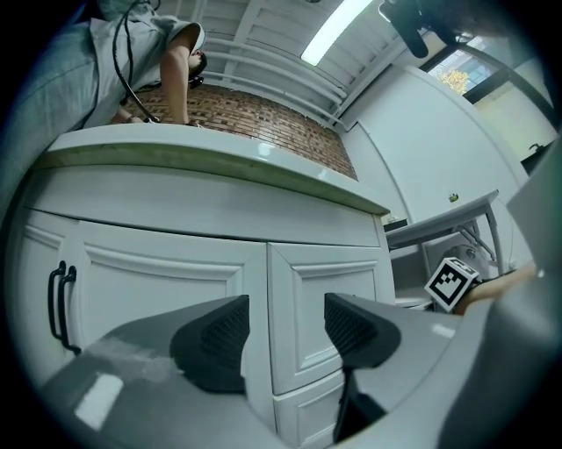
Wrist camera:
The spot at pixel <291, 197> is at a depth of 22 centimetres.
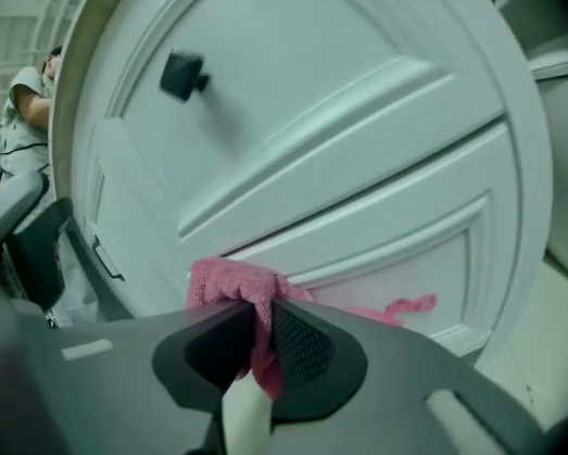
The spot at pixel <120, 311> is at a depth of 46 centimetres.
